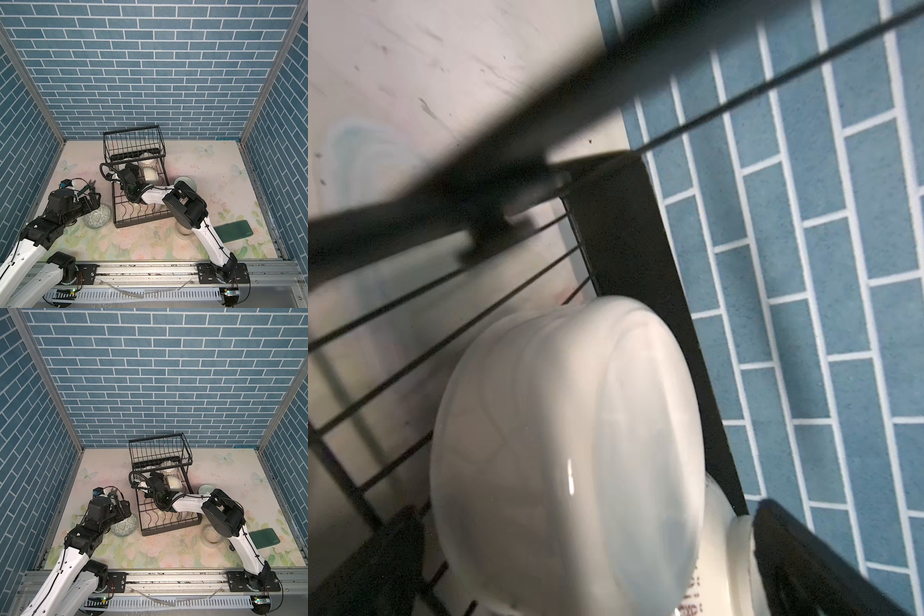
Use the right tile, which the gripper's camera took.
tool-frame up/down offset to the plain white bowl @ column 562, row 443: 2 centimetres up.
